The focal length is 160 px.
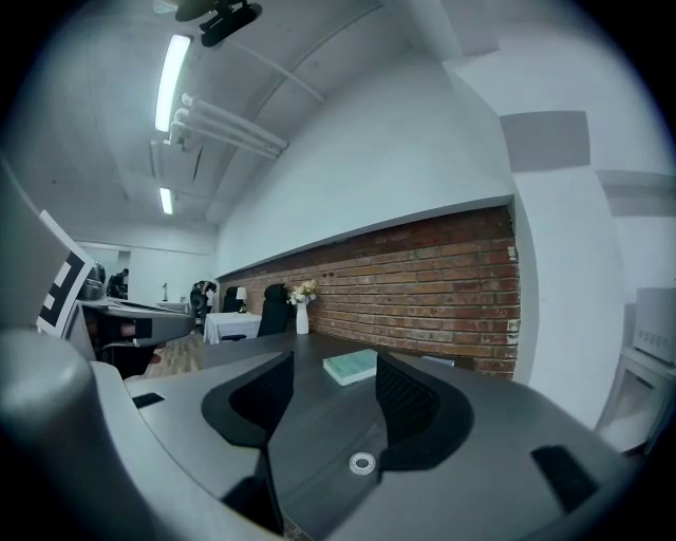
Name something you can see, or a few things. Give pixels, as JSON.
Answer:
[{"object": "table", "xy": [317, 424]}]

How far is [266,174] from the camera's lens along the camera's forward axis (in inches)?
73.79

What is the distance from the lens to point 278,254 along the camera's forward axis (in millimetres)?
1427

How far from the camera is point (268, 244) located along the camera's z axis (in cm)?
158.2

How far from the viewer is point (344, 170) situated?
945 millimetres

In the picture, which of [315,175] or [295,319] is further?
[295,319]

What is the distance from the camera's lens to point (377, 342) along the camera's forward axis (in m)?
0.867

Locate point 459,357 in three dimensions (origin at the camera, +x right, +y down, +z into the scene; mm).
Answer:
(561, 372, 559)

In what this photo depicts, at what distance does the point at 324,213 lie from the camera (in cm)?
103.8

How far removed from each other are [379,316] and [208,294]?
183.47 inches

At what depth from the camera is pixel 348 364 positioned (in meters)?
0.586

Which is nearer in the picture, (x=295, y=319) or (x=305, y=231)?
(x=305, y=231)

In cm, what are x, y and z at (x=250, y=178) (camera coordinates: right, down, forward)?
(-148.5, -171.5, 239.9)

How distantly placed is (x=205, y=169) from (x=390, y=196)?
3.242m

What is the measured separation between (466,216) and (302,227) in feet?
3.466

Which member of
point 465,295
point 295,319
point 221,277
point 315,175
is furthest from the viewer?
point 221,277

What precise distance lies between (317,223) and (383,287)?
626 millimetres

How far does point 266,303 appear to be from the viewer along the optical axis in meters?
1.550
